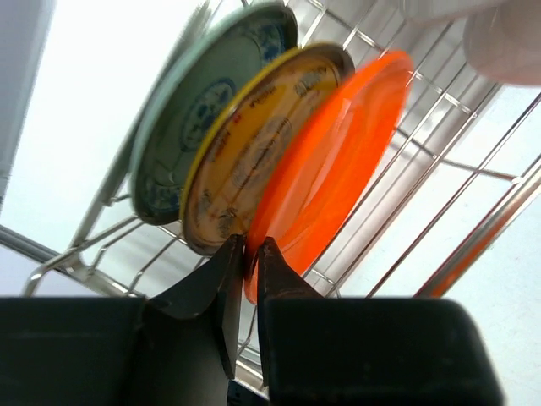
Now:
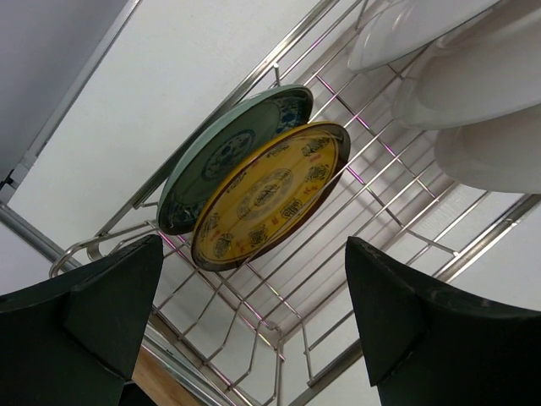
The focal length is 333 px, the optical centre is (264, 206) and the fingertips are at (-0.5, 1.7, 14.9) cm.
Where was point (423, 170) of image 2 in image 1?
[453, 79]
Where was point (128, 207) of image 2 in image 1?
[99, 205]
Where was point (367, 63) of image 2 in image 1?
out of view
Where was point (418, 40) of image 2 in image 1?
out of view
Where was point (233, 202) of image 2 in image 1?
[227, 171]
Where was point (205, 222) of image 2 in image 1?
[193, 204]
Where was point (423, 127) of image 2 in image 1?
[450, 18]
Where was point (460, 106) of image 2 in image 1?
out of view
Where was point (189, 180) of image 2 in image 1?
[170, 157]
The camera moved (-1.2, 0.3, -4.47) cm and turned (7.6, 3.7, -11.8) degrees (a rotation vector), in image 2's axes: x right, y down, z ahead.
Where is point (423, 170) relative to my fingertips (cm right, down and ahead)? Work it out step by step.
Match in image 1: (453, 79)
Lens distortion: small, but the shift is too small to rely on once the turn is undone
Depth: about 32.5 cm
Right of the camera: about 15.7 cm
Down from the camera: about -3.5 cm
Offset = (right, down, depth) - fingertips = (15.7, -3.5, 32.5) - (-0.5, 1.7, 14.9) = (16.2, -5.2, 17.6) cm
Between the fingers? no
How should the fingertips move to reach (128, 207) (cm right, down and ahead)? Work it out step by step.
Match in image 1: (99, 205)
Lens distortion: small
Corrected for the turn = (99, 205) rotated by (-7.6, -3.7, 11.8) degrees = (70, 212)
Disparity in x = 70 - 128 = -58 px
Pixels from centre = 70 - 264 = -194 px
Depth = (focal length * move right - pixels from centre * move ahead) / disparity = (333 * (-1.2) - (-194) * (-4.47)) / (-58) = (-399.6 - 867.18) / (-58) = -1266.78 / (-58) = 21.8 cm
Right of the camera = (x - centre x) * depth / focal length = (128 - 264) * 21.8 / 333 = -8.9 cm
Down from the camera = (y - centre y) * depth / focal length = (207 - 206) * 21.8 / 333 = 0.1 cm
Offset = (right, down, depth) - fingertips = (-8.9, 0.1, 21.8) - (-0.5, 1.7, 14.9) = (-8.4, -1.6, 6.9) cm
Between the fingers? no
